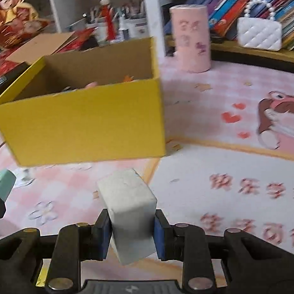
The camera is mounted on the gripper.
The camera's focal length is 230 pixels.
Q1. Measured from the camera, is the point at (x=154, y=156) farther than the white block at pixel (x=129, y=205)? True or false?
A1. true

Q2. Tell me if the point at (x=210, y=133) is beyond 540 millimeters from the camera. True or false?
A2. false

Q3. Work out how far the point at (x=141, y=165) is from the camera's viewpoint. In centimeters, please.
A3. 33.5 centimeters

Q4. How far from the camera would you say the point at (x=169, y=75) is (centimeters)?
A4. 56.6 centimeters

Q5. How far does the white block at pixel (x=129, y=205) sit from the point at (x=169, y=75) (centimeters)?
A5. 49.6 centimeters

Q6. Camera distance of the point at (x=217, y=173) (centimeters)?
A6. 30.9 centimeters

